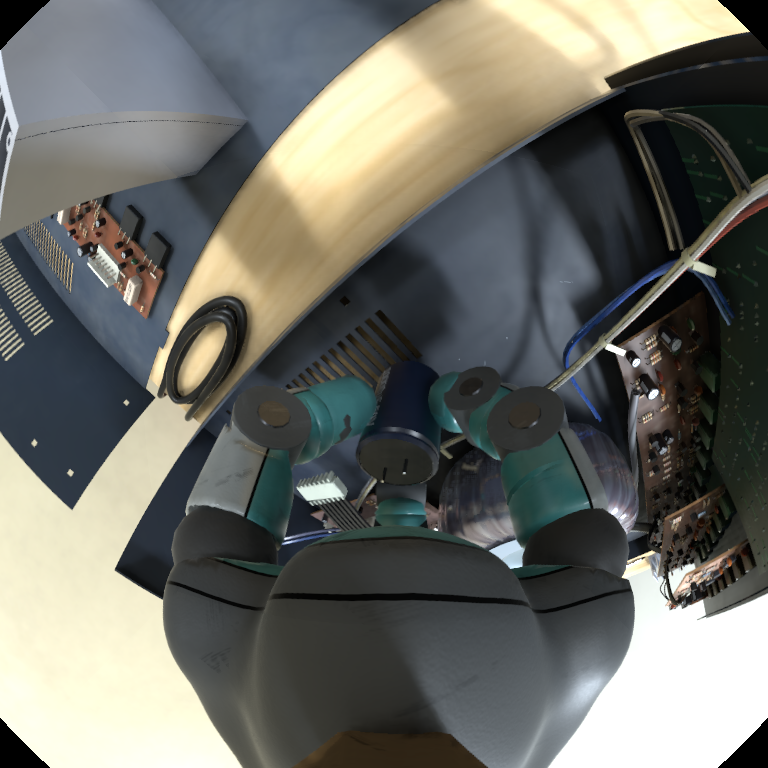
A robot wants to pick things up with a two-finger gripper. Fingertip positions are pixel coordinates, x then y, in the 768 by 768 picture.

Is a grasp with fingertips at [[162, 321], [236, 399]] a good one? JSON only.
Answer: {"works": true}

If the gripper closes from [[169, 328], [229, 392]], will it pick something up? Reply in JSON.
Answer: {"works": true}

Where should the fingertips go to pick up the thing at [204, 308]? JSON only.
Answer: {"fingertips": [[165, 329], [234, 393]]}

